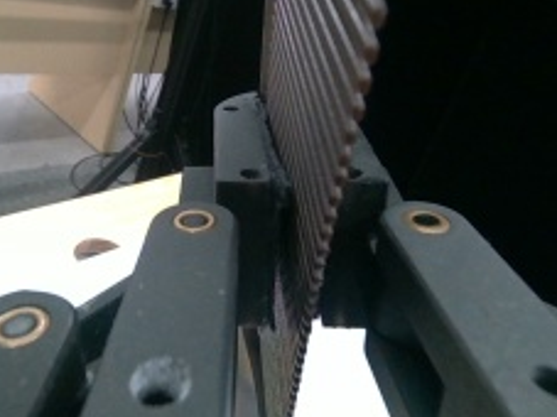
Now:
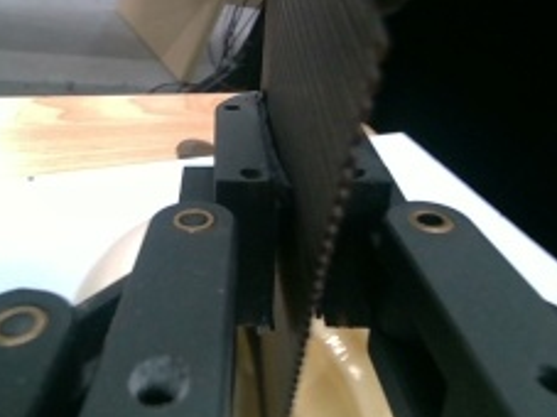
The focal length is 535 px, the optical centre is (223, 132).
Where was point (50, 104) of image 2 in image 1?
out of view
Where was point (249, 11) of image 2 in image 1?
[156, 76]
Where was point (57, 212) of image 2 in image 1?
out of view
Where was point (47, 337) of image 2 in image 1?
on the gripper
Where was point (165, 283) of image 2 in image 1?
on the gripper
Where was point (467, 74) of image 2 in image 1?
hidden
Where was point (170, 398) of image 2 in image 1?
on the gripper
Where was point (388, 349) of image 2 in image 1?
on the gripper
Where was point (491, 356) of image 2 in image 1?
on the gripper
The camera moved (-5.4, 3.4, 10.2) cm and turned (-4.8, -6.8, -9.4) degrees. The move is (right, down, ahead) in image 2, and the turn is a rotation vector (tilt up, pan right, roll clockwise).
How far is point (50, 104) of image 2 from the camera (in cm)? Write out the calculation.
In image 1: out of view, so can't triangulate
Depth by eye ~ 38.3 cm
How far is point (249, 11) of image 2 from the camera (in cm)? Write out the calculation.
In image 1: (156, 76)
Lens distortion: small
With the camera's turn undone = (156, 76) rotated by (4.8, 6.8, 9.4) degrees = (233, 26)
Disparity in x = 233 - 249 = -16 px
Pixels from centre = 233 - 223 = 10 px
Depth = (focal length * move right - pixels from centre * move ahead) / disparity = (535 * (-5.4) - 10 * 10.2) / (-16) = (-2889 - 102) / (-16) = -2991 / (-16) = 186.9 cm
